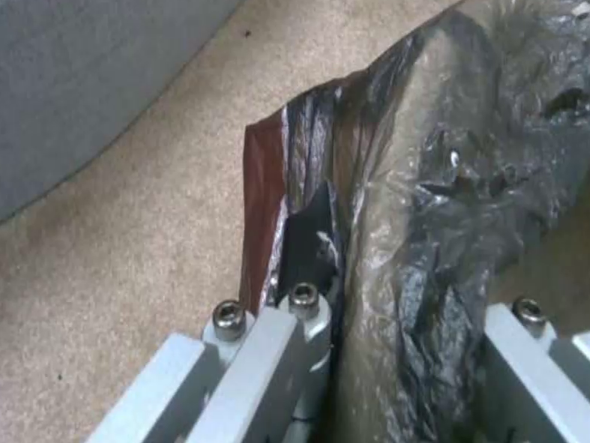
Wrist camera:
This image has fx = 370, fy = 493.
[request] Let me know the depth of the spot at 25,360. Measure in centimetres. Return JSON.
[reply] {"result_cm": 33.8}
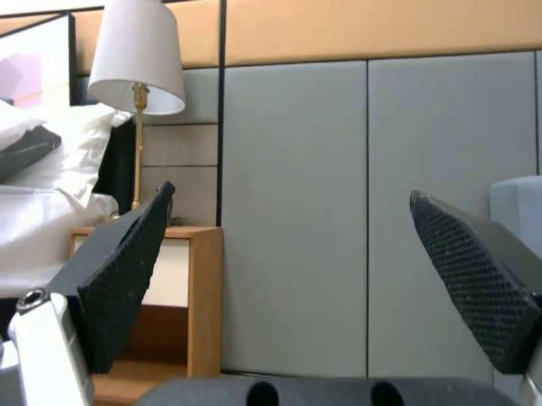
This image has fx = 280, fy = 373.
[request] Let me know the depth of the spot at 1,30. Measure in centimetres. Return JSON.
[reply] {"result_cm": 117.7}
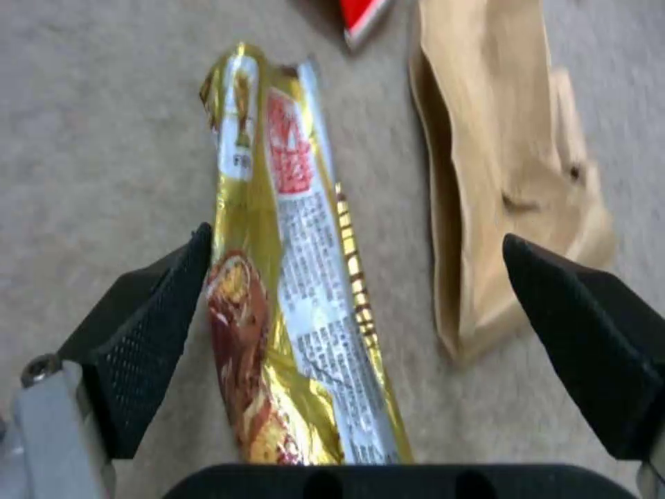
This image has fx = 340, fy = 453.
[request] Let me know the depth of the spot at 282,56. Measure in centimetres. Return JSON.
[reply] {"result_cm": 19.3}
